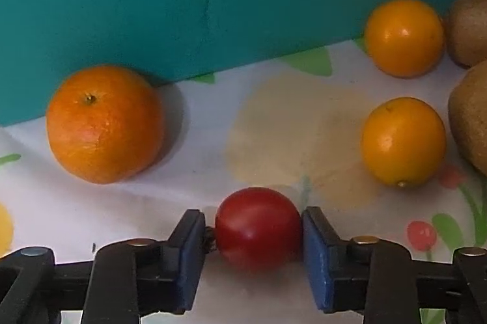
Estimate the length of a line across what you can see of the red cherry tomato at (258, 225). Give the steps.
Actual size ≈ 2.5 cm
Edge pixels: (258, 187), (258, 270)
Size in the image = 270 - 187 = 83 px
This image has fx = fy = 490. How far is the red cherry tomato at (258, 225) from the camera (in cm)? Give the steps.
Distance from the camera = focal length · actual size / size in the image = 490 · 2.5 / 83 = 14.8 cm
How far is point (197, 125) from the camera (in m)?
0.196
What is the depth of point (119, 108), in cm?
16.6
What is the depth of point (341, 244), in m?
0.108
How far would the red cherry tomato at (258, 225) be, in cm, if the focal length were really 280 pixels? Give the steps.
Distance from the camera = focal length · actual size / size in the image = 280 · 2.5 / 83 = 8.4 cm
